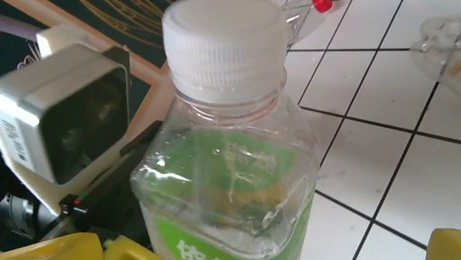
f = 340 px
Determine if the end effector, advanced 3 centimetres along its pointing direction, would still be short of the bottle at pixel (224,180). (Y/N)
N

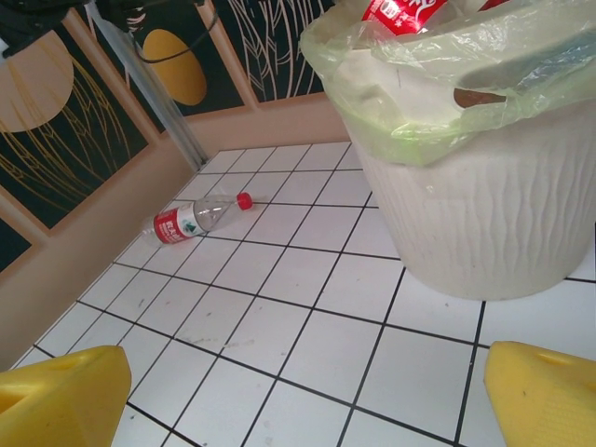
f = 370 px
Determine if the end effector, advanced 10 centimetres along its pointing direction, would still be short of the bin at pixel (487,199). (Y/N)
Y

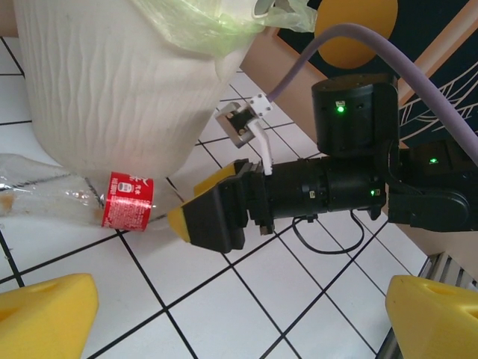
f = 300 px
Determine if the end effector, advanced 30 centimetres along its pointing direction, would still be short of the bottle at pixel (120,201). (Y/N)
N

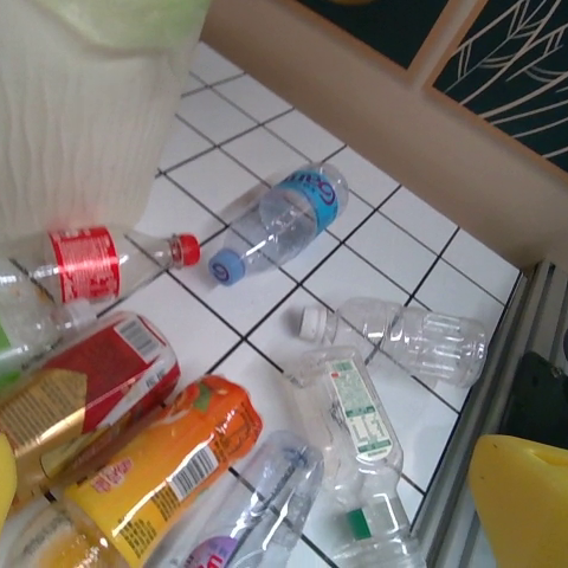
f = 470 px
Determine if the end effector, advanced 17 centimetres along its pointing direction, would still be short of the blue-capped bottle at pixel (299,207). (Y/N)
Y

